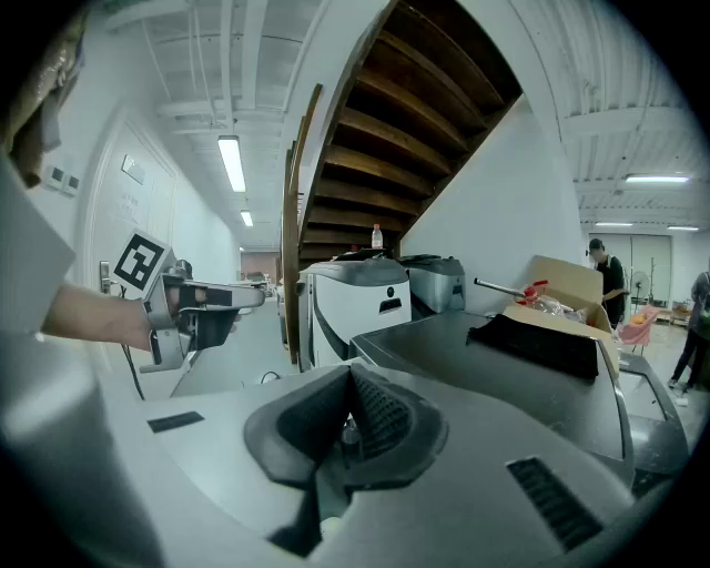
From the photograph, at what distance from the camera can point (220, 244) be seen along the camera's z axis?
3.100 m

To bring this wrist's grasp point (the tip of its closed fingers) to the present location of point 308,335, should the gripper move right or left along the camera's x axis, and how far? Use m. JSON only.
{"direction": "left", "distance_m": 0.269}

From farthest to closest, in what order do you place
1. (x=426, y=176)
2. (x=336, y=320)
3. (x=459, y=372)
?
(x=426, y=176) → (x=336, y=320) → (x=459, y=372)

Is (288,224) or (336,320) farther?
(288,224)

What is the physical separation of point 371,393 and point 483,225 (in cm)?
167.2

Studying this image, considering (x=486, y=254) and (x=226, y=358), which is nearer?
(x=486, y=254)

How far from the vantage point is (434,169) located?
4.169ft

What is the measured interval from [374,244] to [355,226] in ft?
2.602

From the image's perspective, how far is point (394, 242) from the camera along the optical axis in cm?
207.4

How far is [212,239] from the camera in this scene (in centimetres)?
269.8

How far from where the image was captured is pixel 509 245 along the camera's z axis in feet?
3.449

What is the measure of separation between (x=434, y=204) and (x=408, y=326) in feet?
5.121

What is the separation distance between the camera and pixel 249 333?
2480 mm

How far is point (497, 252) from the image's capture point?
1.142 m

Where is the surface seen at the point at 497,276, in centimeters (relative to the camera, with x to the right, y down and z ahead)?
(120.2, -4.6, 115.9)

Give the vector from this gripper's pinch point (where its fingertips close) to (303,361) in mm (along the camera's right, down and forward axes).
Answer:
(-354, 508, 997)

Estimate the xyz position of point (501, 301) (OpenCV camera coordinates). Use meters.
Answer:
(1.236, 0.159, 1.136)

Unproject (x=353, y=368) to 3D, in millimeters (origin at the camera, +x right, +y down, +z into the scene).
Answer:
(-1, 54, 99)

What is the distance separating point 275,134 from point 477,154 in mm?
2179

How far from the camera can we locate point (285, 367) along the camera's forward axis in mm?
1601

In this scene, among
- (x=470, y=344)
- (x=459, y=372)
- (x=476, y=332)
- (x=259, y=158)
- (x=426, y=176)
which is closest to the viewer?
(x=459, y=372)

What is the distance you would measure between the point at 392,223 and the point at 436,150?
0.887 meters

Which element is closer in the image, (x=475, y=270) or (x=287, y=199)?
(x=475, y=270)

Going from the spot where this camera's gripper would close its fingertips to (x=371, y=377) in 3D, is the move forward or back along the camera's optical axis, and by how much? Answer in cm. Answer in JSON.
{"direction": "back", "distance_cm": 1.8}

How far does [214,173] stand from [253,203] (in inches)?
54.68

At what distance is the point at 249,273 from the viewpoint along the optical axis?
4350mm

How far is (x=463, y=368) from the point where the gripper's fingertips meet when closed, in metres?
0.306
